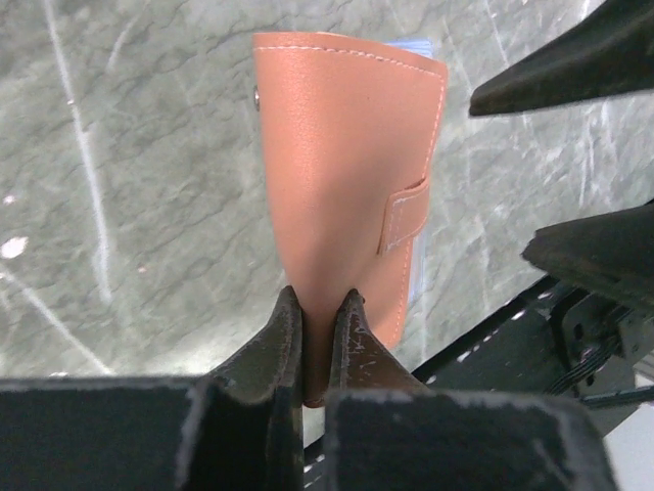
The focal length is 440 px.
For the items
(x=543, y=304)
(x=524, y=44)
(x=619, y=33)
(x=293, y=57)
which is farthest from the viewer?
(x=543, y=304)

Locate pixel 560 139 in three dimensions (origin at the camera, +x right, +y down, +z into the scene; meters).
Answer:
(0.116, -0.053, 0.214)

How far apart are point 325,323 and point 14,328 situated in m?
0.109

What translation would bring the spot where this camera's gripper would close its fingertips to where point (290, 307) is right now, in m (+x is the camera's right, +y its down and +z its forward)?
(-0.010, -0.002, -0.029)

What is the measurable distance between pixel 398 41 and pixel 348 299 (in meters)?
0.107

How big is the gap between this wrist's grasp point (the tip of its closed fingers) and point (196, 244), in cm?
5.3

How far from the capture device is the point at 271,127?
117mm

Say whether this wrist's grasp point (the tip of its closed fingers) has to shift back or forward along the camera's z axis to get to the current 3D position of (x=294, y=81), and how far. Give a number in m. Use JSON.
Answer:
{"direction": "back", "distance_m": 0.039}

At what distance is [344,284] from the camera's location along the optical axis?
134mm

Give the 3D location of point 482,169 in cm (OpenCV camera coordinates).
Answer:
(7.2, -3.5, 20.1)

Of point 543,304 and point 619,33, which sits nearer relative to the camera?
point 619,33

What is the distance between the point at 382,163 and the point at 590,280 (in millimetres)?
64

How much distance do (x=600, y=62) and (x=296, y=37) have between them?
2.64 inches

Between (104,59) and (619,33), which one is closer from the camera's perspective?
(619,33)

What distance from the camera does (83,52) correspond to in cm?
13.8

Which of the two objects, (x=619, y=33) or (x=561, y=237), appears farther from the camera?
(x=561, y=237)

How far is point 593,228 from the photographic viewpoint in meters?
0.112

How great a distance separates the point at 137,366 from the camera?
16.5 centimetres

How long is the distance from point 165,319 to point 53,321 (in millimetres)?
35

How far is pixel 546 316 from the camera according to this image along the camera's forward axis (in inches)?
9.17

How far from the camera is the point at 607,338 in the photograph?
0.807ft

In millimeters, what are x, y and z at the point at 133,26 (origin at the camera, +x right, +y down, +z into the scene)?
(-61, -69, 141)

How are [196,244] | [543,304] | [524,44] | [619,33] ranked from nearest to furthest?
1. [619,33]
2. [196,244]
3. [524,44]
4. [543,304]

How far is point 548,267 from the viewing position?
11.4 centimetres

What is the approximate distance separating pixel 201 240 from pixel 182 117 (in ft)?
0.143

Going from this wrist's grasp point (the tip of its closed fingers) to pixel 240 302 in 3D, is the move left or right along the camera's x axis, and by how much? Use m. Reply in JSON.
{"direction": "left", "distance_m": 0.034}

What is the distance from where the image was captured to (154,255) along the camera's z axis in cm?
15.9
